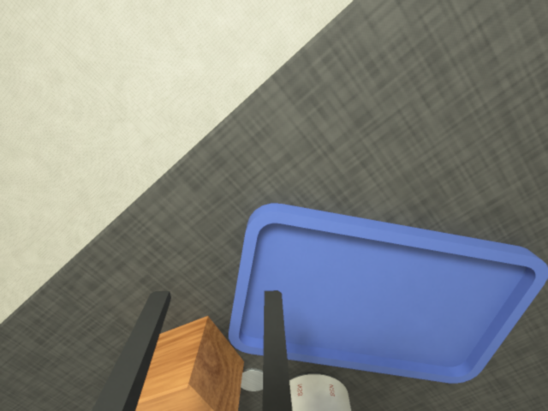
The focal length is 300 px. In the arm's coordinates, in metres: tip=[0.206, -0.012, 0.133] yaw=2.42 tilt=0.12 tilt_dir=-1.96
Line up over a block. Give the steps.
Block: pixel (193, 371)
Going straight down, the gripper lands at: (237, 223)
Offset right in the image ≈ -0.022 m
Offset up in the image ≈ -0.072 m
Image right, in the arm's axes = (cos(yaw), sin(yaw)) = (cos(2.42), sin(2.42)) = (-0.751, 0.661)
Image up, in the arm's axes = (-sin(yaw), cos(yaw)) = (-0.661, -0.751)
Move = offset right × image right + offset up × image up = -0.022 × (-0.751, 0.661) + (-0.072) × (-0.661, -0.751) = (0.064, 0.040) m
Target = tip + move = (0.206, -0.012) + (0.064, 0.040) = (0.270, 0.028) m
Distance to move = √(0.064² + 0.040²) = 0.075 m
Lined up before moving (within 0.02 m)? 0.075 ≥ 0.02, so no
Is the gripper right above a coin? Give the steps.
Coin: pixel (252, 379)
Going straight down, the gripper lands at: (237, 223)
Offset right in the image ≈ 0.006 m
Offset up in the image ≈ -0.135 m
Image right, in the arm's axes = (cos(yaw), sin(yaw)) = (cos(2.42), sin(2.42)) = (-0.751, 0.661)
Image up, in the arm's axes = (-sin(yaw), cos(yaw)) = (-0.661, -0.751)
Move = offset right × image right + offset up × image up = 0.006 × (-0.751, 0.661) + (-0.135) × (-0.661, -0.751) = (0.085, 0.105) m
Target = tip + move = (0.206, -0.012) + (0.085, 0.105) = (0.291, 0.093) m
Distance to move = √(0.085² + 0.105²) = 0.135 m
Lined up (within 0.02 m)? 0.135 ≥ 0.02, so no
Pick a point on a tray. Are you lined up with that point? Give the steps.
Tray: pixel (380, 293)
Going straight down, the gripper lands at: (237, 223)
Offset right in the image ≈ 0.089 m
Offset up in the image ≈ -0.047 m
Image right, in the arm's axes = (cos(yaw), sin(yaw)) = (cos(2.42), sin(2.42)) = (-0.751, 0.661)
Image up, in the arm's axes = (-sin(yaw), cos(yaw)) = (-0.661, -0.751)
Move = offset right × image right + offset up × image up = 0.089 × (-0.751, 0.661) + (-0.047) × (-0.661, -0.751) = (-0.036, 0.094) m
Target = tip + move = (0.206, -0.012) + (-0.036, 0.094) = (0.170, 0.082) m
Distance to move = √((-0.036)² + 0.094²) = 0.101 m
Lined up (within 0.02 m)? 0.101 ≥ 0.02, so no
